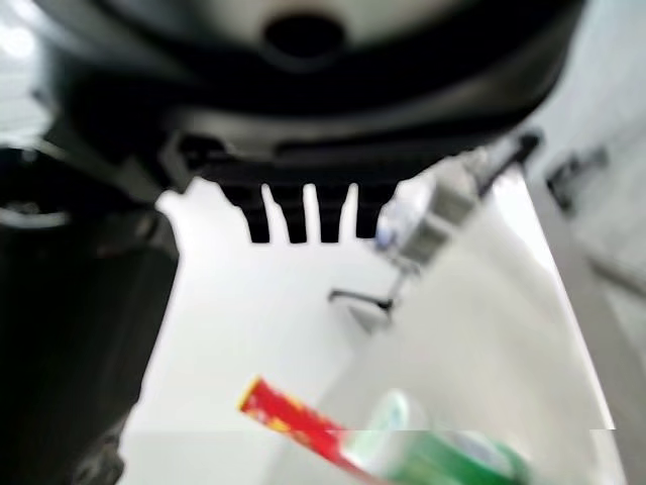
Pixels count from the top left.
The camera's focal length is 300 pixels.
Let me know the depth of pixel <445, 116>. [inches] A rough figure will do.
2 inches

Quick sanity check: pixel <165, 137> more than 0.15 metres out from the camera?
nope

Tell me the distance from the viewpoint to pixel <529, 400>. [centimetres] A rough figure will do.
23 centimetres

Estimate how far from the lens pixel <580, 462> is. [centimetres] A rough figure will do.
16 centimetres

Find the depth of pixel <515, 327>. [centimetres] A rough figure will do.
30 centimetres

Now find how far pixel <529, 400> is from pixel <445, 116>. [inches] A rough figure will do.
10 inches

